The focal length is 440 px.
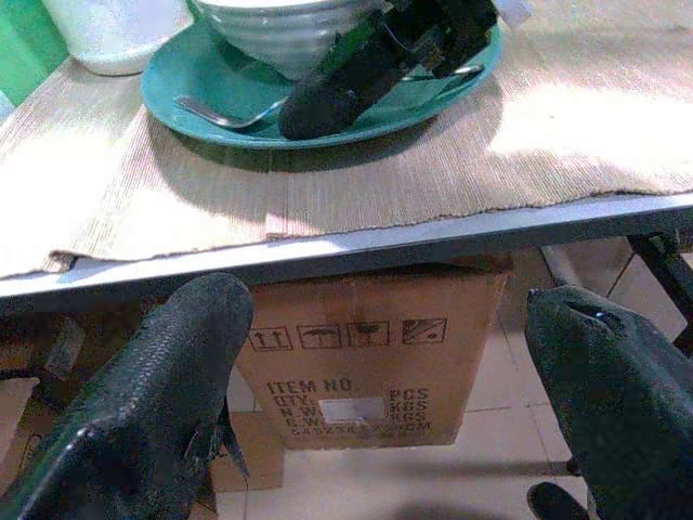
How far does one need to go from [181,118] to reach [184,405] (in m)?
0.219

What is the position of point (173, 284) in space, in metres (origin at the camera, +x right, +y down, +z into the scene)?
(-0.081, 0.010, 0.204)

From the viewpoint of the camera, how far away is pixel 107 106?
0.319 meters

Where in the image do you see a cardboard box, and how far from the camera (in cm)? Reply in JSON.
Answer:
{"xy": [357, 359], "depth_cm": 53.7}

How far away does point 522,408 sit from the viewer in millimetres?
843

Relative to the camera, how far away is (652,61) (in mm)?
282

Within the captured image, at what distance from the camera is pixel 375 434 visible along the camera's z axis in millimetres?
777

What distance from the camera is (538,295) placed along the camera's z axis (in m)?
0.095

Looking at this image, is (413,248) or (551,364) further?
(413,248)

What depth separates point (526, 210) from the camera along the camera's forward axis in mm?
207

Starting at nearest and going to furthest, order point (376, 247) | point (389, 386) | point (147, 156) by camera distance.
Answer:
point (376, 247)
point (147, 156)
point (389, 386)

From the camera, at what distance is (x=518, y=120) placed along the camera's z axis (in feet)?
0.834

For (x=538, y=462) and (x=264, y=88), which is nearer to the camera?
(x=264, y=88)

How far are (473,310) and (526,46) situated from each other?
258mm

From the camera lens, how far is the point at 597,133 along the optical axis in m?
0.241

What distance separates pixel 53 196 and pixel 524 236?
256mm

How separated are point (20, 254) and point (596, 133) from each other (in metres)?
0.308

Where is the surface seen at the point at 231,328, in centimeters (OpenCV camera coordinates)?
(-2.3, 1.3, 8.8)
